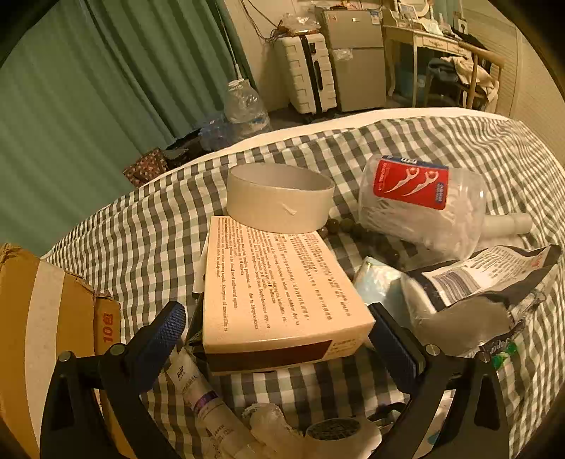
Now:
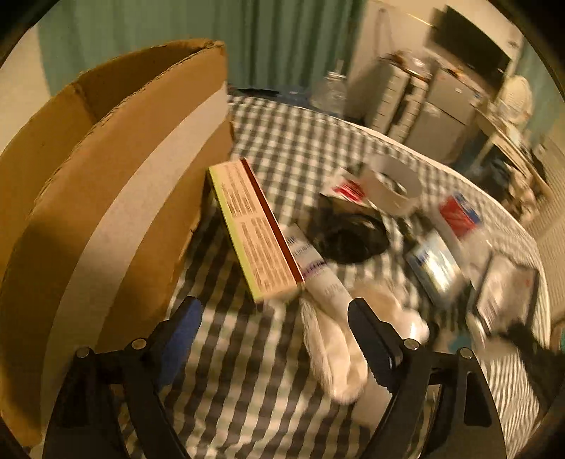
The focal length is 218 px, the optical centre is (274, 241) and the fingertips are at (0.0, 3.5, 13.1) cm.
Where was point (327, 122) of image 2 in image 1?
[174, 185]
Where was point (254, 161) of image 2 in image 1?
[131, 286]
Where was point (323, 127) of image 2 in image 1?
[175, 195]
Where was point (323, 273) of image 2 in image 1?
[210, 414]
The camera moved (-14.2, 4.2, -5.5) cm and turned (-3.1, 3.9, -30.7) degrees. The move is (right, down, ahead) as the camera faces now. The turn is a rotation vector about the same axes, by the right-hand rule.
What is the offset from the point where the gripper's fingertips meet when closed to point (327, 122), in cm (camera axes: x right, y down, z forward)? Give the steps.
In image 1: (174, 185)
Lens distortion: too large to triangulate
Estimated depth ≈ 25.8 cm
Right of the camera ≈ 7.3 cm
Down from the camera ≈ -16.2 cm
Offset = (right, down, depth) − fingertips = (7.3, -16.2, 25.8) − (0.0, 3.5, 13.1) = (7.3, -19.7, 12.7) cm
Between the fingers? no
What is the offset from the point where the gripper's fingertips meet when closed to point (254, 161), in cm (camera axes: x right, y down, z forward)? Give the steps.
In image 1: (131, 286)
Lens distortion: too large to triangulate
Estimated depth ≈ 23.8 cm
Right of the camera ≈ -2.3 cm
Down from the camera ≈ -9.2 cm
Offset = (right, down, depth) − fingertips = (-2.3, -9.2, 23.8) − (0.0, 3.5, 13.1) = (-2.3, -12.7, 10.7) cm
Between the fingers? no
